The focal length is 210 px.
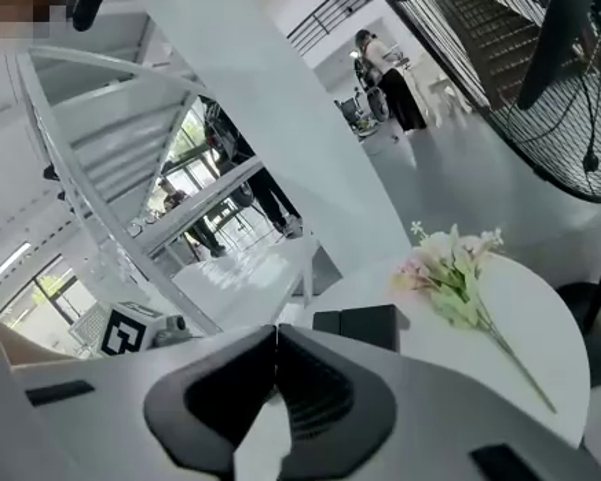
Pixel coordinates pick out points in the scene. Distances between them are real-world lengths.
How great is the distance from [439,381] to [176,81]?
82.3 cm

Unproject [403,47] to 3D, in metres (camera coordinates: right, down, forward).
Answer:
(1.464, -2.562, 2.006)

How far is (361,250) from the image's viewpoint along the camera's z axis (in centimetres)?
69.4

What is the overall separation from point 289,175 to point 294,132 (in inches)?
5.17

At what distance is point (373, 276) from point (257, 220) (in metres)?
3.317

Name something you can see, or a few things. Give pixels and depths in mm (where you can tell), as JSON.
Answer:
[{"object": "flowers", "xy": [454, 276], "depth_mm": 263}, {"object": "large fan", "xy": [531, 13]}, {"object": "counter", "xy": [531, 342]}, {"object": "telephone", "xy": [356, 325], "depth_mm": 253}]

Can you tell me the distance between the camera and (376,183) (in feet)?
2.152

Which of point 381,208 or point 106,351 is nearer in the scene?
point 106,351

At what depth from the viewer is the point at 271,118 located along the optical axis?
514 millimetres

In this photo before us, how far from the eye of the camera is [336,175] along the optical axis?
0.570 meters

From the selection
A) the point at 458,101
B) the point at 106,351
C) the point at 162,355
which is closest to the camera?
the point at 162,355

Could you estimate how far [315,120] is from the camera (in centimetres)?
50.8

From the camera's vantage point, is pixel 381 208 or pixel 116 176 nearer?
pixel 381 208

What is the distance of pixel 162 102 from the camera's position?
0.613m

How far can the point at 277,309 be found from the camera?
0.644m

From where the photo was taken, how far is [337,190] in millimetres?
591

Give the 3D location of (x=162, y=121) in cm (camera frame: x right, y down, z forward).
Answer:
(-62.5, -54.2, 74.2)

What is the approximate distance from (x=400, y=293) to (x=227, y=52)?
2.341 feet
